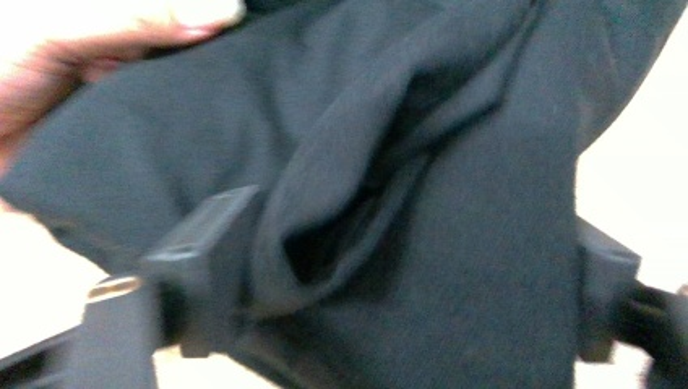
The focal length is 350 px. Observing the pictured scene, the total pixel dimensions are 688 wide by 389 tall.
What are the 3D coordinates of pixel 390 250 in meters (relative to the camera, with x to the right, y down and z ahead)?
(0.012, 0.014, 0.088)

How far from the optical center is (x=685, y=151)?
118 millimetres

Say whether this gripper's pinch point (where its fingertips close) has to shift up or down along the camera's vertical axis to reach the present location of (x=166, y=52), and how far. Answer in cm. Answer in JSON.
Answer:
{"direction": "up", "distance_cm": 5.3}

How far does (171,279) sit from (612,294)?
0.263 ft

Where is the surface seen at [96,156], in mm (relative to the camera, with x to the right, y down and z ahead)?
(-67, -10, 95)

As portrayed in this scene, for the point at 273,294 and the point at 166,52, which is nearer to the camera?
the point at 273,294

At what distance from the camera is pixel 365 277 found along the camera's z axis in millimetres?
86

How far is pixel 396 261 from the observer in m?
0.087

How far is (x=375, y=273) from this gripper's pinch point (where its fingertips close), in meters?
0.029

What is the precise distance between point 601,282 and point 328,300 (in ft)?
0.183

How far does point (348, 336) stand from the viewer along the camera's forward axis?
82 mm

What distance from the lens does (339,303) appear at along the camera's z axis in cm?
8.5

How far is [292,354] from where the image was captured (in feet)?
0.274

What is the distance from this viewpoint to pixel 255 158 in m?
0.102

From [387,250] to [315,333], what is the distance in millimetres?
26

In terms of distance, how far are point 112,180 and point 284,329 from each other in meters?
0.060

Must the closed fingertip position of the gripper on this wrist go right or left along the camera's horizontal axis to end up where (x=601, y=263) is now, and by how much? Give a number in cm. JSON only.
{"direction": "right", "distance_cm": 3.8}

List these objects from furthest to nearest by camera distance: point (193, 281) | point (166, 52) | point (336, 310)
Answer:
point (166, 52), point (336, 310), point (193, 281)

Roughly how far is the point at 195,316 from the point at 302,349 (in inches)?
1.18

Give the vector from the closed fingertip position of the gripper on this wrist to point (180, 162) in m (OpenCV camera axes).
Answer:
(-0.054, -0.015, -0.014)

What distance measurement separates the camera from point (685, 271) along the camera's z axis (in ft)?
0.326

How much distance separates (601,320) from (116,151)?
120 millimetres

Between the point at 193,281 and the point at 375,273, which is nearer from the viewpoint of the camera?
the point at 193,281

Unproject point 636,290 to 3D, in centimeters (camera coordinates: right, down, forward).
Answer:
(5.3, 1.7, 6.3)

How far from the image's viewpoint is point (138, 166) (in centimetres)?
9.6

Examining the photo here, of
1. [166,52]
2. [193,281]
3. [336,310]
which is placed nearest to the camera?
[193,281]

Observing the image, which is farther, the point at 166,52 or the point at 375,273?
the point at 166,52
